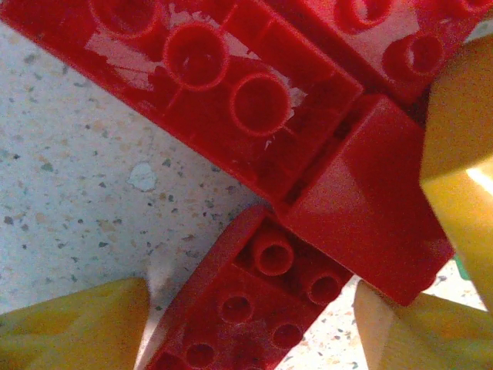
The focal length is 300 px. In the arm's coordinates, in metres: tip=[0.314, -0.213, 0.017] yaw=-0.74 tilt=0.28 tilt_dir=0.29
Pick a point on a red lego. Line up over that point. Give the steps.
Red lego: at (263, 284)
Spot straight below the gripper: (250, 294)
Error right in the image ≈ 0.001 m
Error up in the image ≈ 0.012 m
Image right, in the arm's axes = (cos(yaw), sin(yaw)) = (cos(-0.74), sin(-0.74)) = (0.738, -0.674)
Image up, in the arm's axes = (-sin(yaw), cos(yaw)) = (0.674, 0.738)
Move = error right × image right + error up × image up = 0.001 × (0.738, -0.674) + 0.012 × (0.674, 0.738) = (0.009, 0.008) m
Goal = tip + move = (0.314, -0.213) + (0.009, 0.008) = (0.323, -0.205) m
Length of the move = √(0.009² + 0.008²) = 0.012 m
Already lined up (within 0.02 m)? 0.012 < 0.02, so yes
